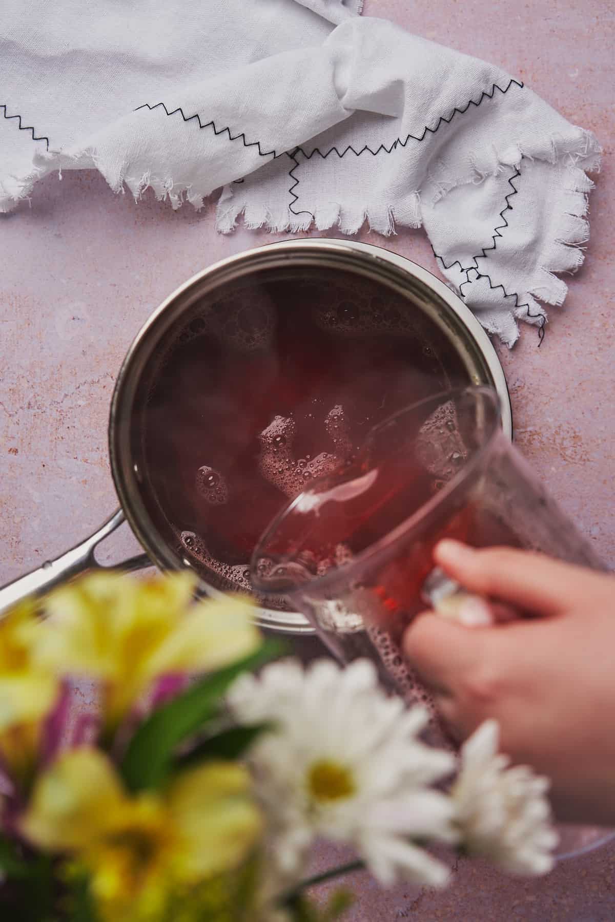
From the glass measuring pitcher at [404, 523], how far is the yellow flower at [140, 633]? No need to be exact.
approximately 0.14 metres
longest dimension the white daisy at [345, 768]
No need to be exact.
approximately 0.07 metres
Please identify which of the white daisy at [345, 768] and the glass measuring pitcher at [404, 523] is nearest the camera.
the white daisy
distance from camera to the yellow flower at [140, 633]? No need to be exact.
approximately 0.28 metres
